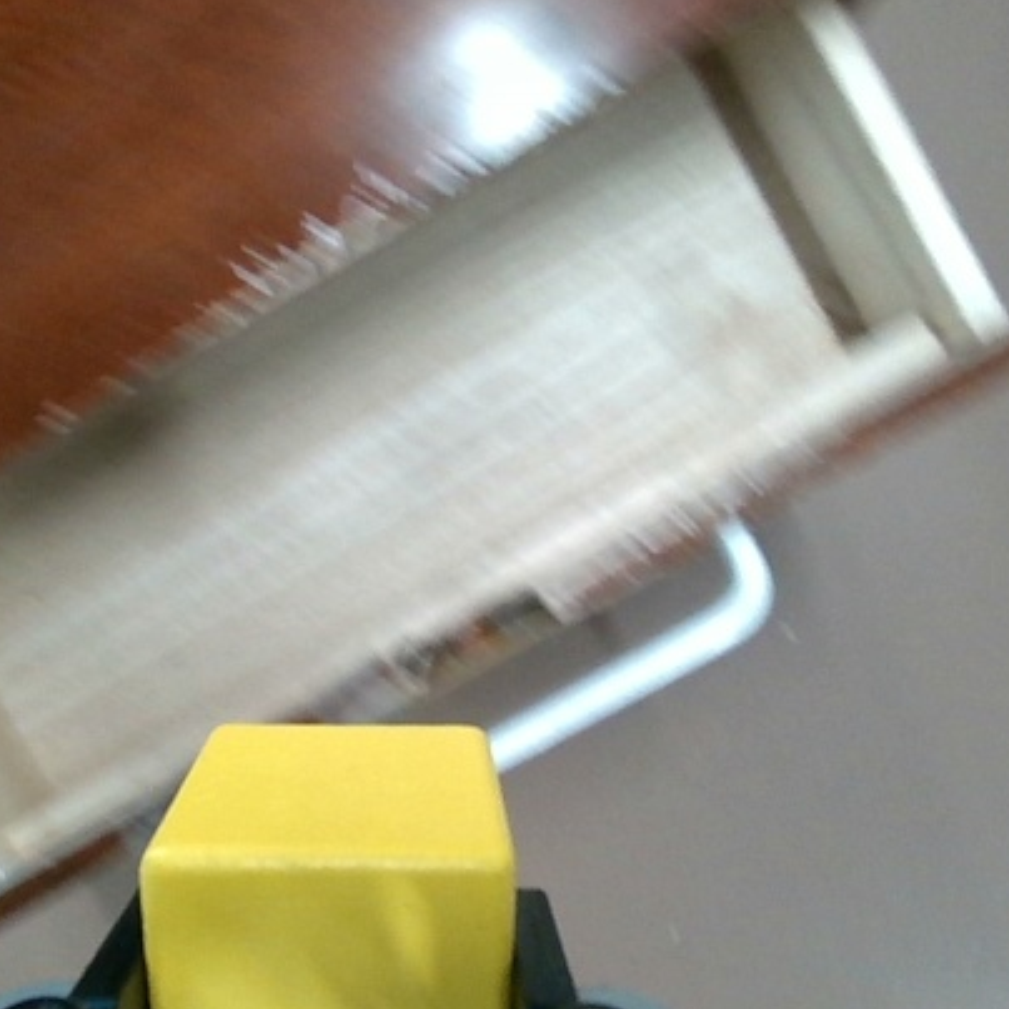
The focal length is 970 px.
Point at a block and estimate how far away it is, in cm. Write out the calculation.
Location: (331, 867)
Edges: (146, 947), (512, 947)
Apparent size = 512 - 146 = 366 px
Actual size ≈ 5.1 cm
Distance = focal length × actual size / apparent size = 970 × 5.1 / 366 = 13.5 cm
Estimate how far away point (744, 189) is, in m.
0.30
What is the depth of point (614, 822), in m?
0.44
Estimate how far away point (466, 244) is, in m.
0.30
